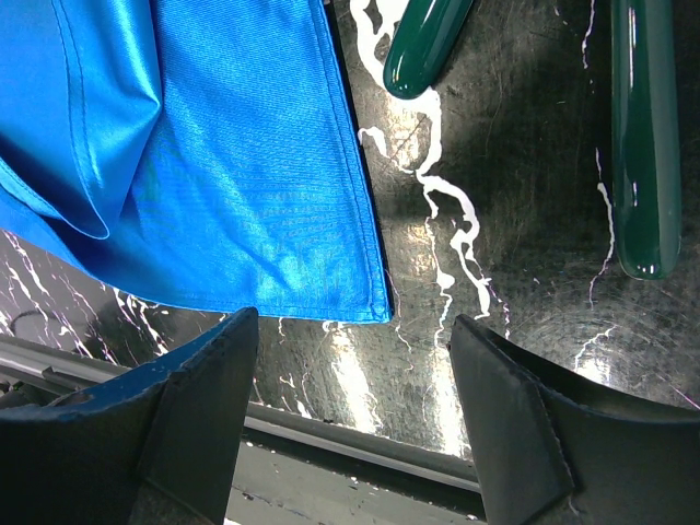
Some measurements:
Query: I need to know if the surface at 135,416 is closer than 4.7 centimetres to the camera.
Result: Nope
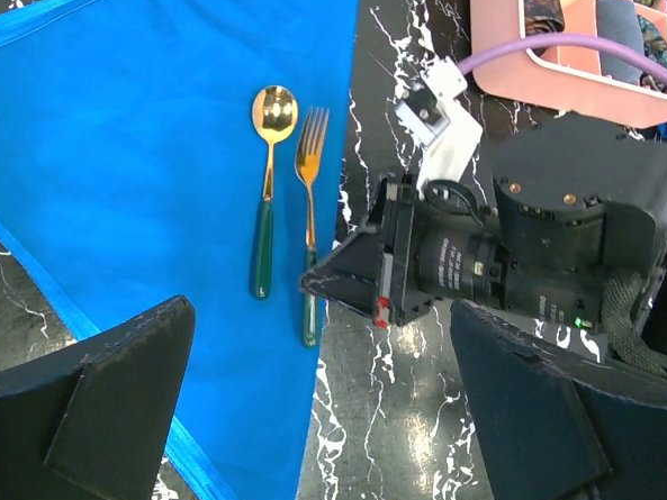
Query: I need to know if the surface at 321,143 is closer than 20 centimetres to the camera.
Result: Nope
